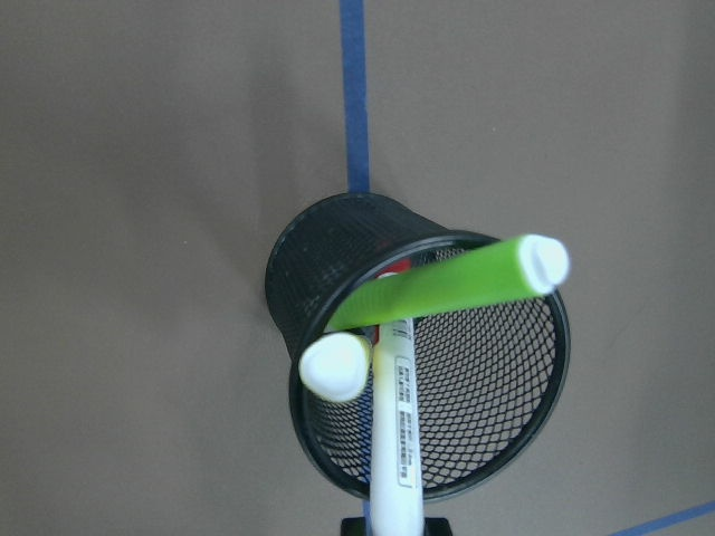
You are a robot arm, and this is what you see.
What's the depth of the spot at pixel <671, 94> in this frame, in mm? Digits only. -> 262
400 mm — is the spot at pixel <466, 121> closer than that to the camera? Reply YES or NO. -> YES
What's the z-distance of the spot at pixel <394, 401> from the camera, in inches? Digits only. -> 5.9
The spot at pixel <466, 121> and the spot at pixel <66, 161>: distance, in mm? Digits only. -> 167
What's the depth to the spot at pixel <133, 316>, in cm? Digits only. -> 22.0
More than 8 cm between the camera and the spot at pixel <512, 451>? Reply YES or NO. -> YES
